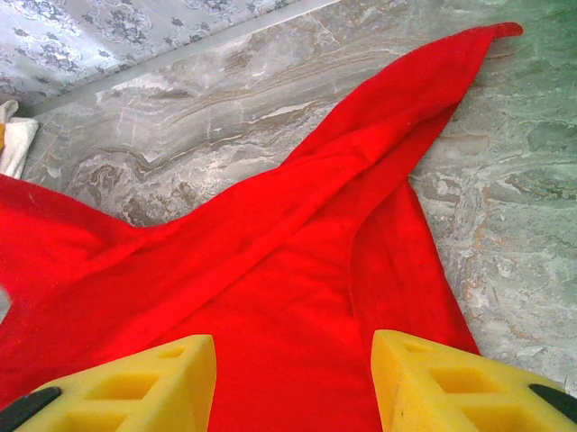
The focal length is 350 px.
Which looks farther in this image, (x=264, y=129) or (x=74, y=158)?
(x=74, y=158)

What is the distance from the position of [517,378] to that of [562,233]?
20.8cm

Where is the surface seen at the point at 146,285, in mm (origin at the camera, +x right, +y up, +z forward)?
(-133, -65, 327)

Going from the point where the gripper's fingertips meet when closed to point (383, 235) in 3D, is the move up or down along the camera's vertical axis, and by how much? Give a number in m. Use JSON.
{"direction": "up", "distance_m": 0.021}

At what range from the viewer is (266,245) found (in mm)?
293

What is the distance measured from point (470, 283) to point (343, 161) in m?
0.12

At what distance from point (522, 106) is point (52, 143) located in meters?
0.53

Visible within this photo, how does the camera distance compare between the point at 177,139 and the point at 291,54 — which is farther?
the point at 177,139

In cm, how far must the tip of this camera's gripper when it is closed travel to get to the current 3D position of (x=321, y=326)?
17.7

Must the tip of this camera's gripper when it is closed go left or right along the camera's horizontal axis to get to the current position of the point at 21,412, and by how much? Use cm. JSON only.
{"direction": "left", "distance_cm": 4.6}

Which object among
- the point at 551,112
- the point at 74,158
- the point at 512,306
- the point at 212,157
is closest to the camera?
the point at 512,306

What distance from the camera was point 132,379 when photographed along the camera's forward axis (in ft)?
0.24

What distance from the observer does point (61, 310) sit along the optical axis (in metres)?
0.35

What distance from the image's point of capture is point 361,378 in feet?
0.80

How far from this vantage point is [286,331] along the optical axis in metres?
0.27

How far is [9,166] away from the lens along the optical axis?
46.4 centimetres

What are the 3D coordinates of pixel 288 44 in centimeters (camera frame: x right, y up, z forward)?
(-0.1, 17.4, 35.4)

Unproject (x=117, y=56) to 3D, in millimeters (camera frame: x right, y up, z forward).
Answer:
(-223, 208, 451)

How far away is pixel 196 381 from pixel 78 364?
1.073ft

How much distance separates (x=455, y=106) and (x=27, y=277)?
0.45 meters

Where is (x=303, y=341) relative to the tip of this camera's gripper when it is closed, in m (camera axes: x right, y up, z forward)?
(0.009, -0.059, 0.170)

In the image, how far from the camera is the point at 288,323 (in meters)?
0.27

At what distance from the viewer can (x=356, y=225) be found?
10.02 inches

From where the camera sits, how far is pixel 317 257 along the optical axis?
0.914 feet

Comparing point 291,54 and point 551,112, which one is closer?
point 551,112

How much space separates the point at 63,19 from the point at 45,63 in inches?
3.59

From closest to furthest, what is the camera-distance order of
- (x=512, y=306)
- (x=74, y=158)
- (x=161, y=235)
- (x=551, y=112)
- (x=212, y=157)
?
(x=512, y=306), (x=551, y=112), (x=161, y=235), (x=212, y=157), (x=74, y=158)
